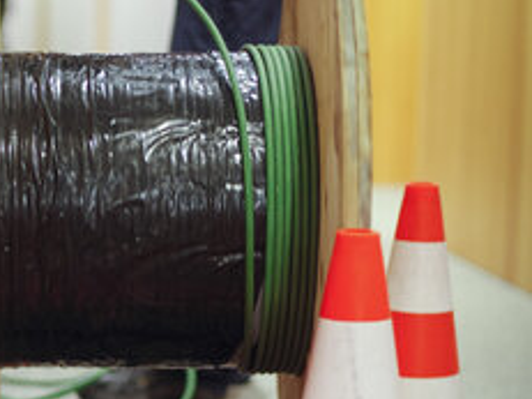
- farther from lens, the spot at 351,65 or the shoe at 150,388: The shoe at 150,388.
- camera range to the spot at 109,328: 8 feet.
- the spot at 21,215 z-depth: 7 feet.
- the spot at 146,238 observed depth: 8 feet.
